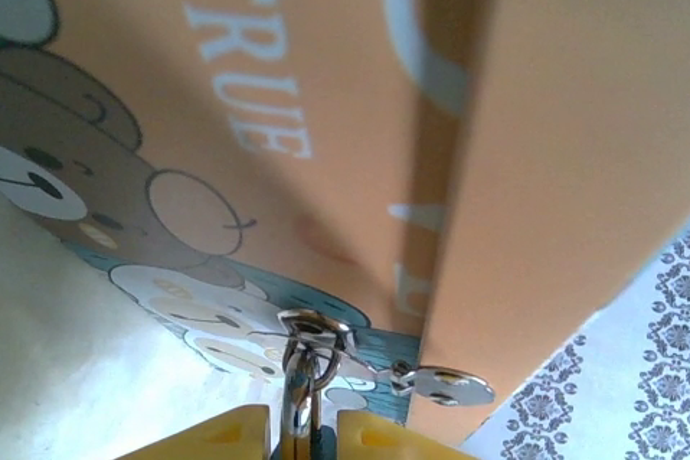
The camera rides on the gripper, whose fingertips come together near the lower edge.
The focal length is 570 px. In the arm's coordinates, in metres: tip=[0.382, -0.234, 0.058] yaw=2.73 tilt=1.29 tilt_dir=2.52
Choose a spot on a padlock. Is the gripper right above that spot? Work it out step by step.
Padlock: pixel (301, 418)
Where the gripper would land: (78, 376)
Offset right in the picture ≈ -0.006 m, ignoring height (the point only appears right of the landing spot because of the viewpoint)
Offset up in the picture ≈ 0.014 m, ignoring height (the point only appears below the landing spot because of the viewpoint)
Picture right, in the arm's axes = (cos(yaw), sin(yaw)) = (cos(2.73), sin(2.73)) = (-0.916, 0.400)
Picture up, in the arm's axes = (-sin(yaw), cos(yaw)) = (-0.400, -0.916)
Move = offset right × picture right + offset up × picture up = -0.006 × (-0.916, 0.400) + 0.014 × (-0.400, -0.916) = (0.000, -0.015) m
Goal = tip + move = (0.382, -0.234) + (0.000, -0.015) = (0.382, -0.249) m
Length of the move = √(0.000² + (-0.015)²) = 0.015 m
Lined up (within 0.02 m)? 0.015 < 0.02, so yes
